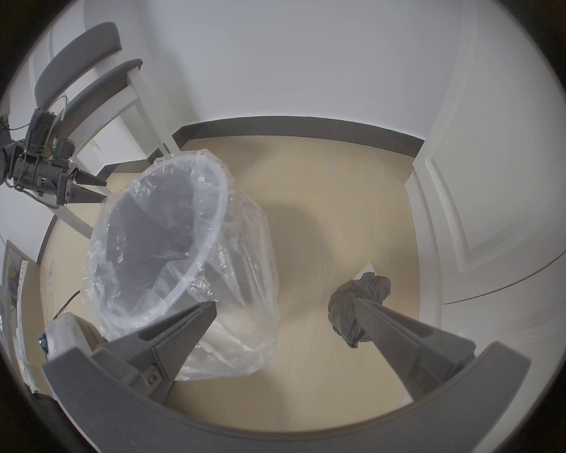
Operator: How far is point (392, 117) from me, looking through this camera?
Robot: ~41.0 centimeters
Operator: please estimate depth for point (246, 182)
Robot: ~48.9 centimeters
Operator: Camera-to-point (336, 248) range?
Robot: ~35.2 centimeters
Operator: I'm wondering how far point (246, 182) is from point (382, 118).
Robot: ~55.9 centimeters
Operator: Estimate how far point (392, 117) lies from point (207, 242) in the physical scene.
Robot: ~69.3 centimeters
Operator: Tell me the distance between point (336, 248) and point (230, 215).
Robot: ~28.8 centimeters
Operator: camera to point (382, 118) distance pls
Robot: ~43.1 centimeters
